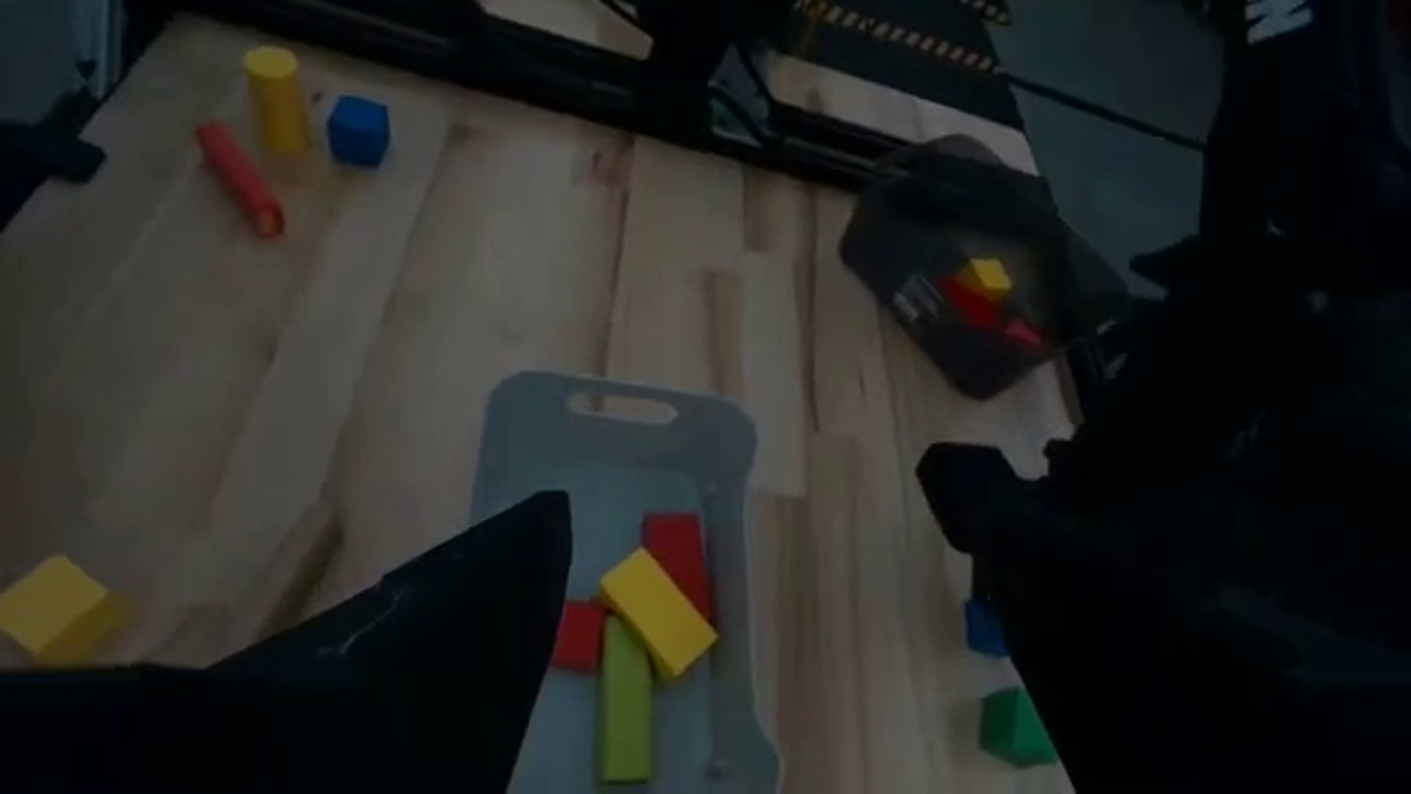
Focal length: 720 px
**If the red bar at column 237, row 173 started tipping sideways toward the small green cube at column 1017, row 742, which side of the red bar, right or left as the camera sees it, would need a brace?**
Right.

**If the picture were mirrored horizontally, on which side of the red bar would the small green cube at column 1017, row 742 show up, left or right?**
Left.

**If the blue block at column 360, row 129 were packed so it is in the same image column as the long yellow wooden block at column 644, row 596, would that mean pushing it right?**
Yes.

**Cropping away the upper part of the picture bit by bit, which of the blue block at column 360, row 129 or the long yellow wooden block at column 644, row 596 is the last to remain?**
The long yellow wooden block.

